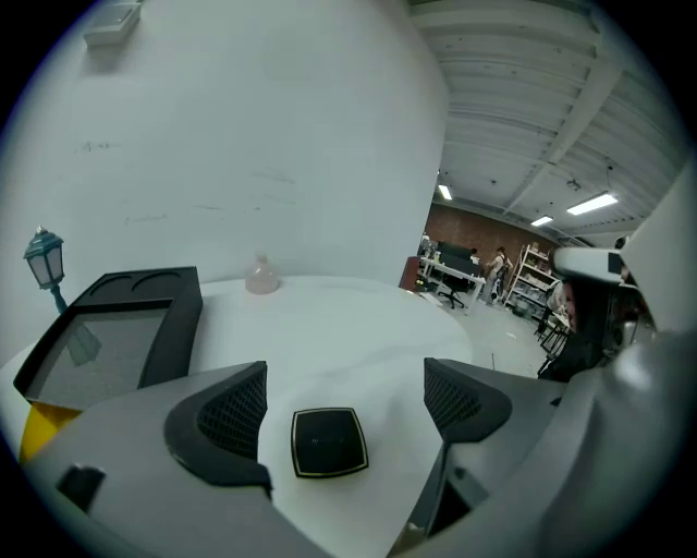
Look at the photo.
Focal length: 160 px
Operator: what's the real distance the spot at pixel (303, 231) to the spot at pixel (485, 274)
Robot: ~5.06 m.
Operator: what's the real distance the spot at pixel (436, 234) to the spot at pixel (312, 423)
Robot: ~5.47 m.
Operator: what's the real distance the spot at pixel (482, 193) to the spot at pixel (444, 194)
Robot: ~1.06 m.
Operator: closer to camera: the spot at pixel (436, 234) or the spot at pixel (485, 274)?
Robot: The spot at pixel (485, 274).
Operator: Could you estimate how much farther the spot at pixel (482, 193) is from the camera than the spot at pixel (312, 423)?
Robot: ~3.09 m.
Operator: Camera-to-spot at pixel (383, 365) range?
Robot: ~0.24 m.
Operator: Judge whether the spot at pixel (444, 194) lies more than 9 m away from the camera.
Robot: Nope.
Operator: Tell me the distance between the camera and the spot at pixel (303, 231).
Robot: ~0.51 m.
